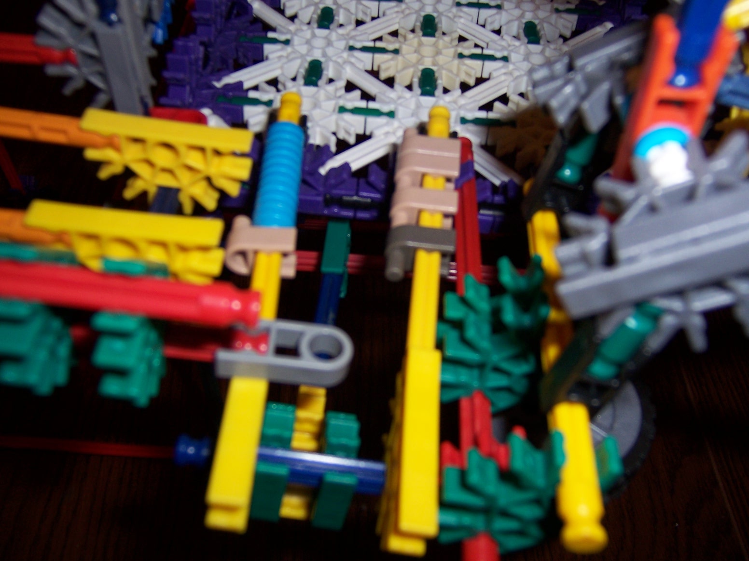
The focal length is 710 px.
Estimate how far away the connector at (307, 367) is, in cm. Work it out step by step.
Edges: (218, 350), (350, 363)
Actual span ≈ 2.4 cm
Apparent span = √((350 − 218)² + (363 − 350)²) = 133 px
Depth = focal length × actual span / apparent span = 710 × 2.4 / 133 = 12.8 cm
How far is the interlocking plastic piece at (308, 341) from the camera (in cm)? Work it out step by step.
Edges: (217, 350), (350, 363)
Actual span ≈ 2.5 cm
Apparent span = √((350 − 217)² + (363 − 350)²) = 134 px
Depth = focal length × actual span / apparent span = 710 × 2.5 / 134 = 13.2 cm
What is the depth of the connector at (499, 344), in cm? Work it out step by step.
Edges: (534, 257), (505, 409)
Actual span ≈ 3.0 cm
Apparent span = √((534 − 505)² + (409 − 257)²) = 155 px
Depth = focal length × actual span / apparent span = 710 × 3.0 / 155 = 13.7 cm
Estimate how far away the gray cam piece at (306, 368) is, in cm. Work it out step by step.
Edges: (217, 351), (350, 363)
Actual span ≈ 2.5 cm
Apparent span = √((350 − 217)² + (363 − 351)²) = 134 px
Depth = focal length × actual span / apparent span = 710 × 2.5 / 134 = 13.2 cm
